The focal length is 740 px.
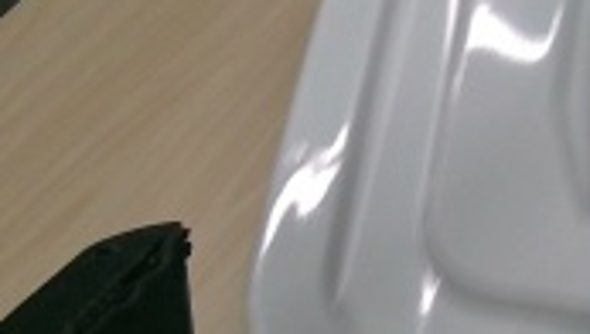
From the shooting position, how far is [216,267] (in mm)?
313

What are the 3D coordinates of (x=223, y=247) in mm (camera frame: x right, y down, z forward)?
(-29, 34, 317)

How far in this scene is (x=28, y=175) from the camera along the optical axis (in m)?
0.358

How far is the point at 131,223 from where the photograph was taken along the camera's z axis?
0.333 metres

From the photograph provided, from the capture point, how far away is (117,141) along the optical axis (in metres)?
0.355

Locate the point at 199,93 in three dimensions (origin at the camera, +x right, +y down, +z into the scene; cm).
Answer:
(-4.2, -3.3, 35.7)

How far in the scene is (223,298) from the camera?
0.307 metres

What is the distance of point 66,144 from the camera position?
361 mm

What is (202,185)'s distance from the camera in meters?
0.333

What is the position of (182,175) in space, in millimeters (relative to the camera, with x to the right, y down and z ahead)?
(-48, 5, 338)

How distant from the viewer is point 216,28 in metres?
0.373

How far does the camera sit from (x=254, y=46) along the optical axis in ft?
1.190
